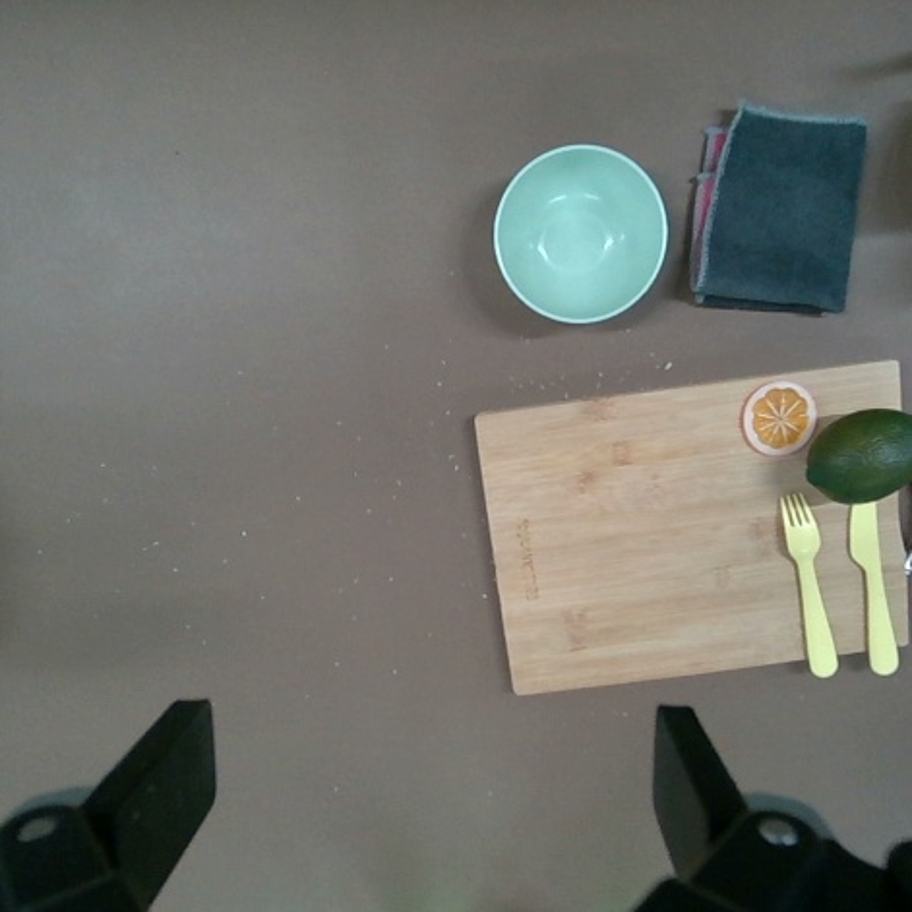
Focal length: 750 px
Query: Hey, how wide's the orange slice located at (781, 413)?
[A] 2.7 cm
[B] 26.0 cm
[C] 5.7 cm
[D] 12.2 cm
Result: [C]
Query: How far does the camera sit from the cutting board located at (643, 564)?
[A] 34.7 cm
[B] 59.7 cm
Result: [B]
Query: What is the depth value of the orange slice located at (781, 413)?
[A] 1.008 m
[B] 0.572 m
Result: [B]
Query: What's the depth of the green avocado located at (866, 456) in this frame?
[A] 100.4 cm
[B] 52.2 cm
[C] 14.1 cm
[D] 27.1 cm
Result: [B]
